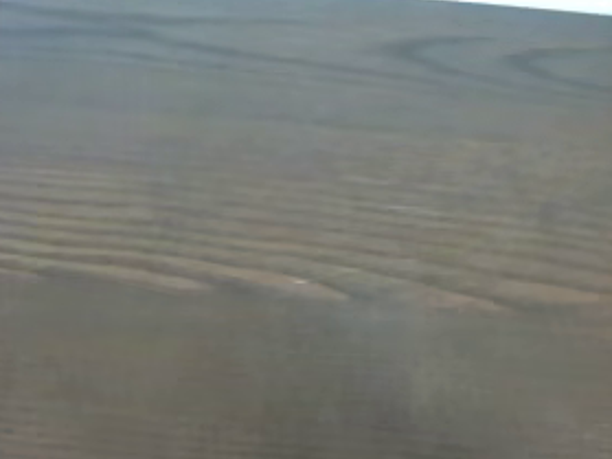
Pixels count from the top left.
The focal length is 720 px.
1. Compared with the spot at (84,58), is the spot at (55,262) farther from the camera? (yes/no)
no
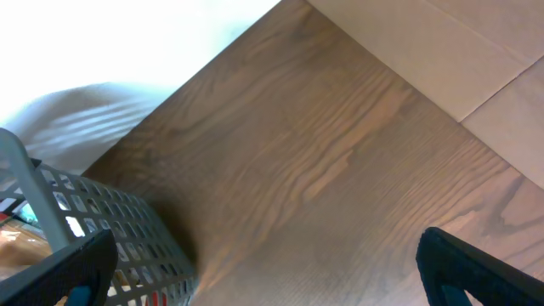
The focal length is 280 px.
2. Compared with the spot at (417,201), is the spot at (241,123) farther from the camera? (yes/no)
yes
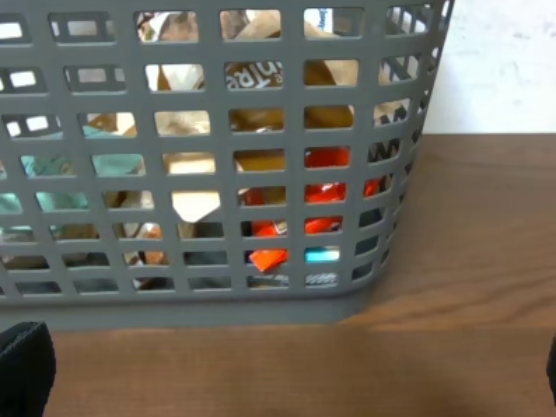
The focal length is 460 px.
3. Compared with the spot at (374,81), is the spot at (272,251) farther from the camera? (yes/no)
yes
